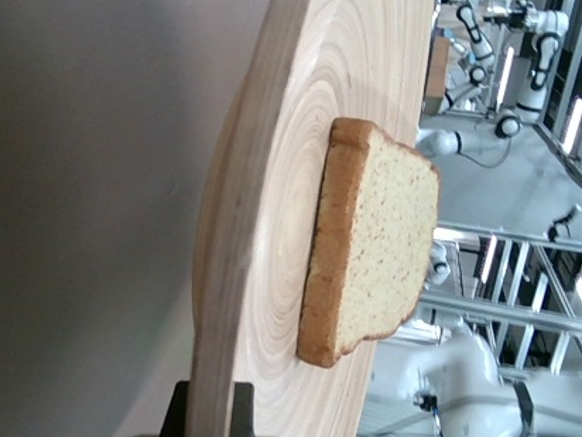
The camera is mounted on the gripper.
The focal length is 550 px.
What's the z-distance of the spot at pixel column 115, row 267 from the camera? Around 32.2cm.
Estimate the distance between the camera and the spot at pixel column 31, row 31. Around 21.7cm.
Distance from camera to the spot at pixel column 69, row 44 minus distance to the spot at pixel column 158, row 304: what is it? Around -15.5cm.
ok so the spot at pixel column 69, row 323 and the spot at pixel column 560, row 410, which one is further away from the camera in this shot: The spot at pixel column 560, row 410.
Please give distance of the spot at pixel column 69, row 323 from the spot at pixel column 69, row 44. Around 14.2cm.
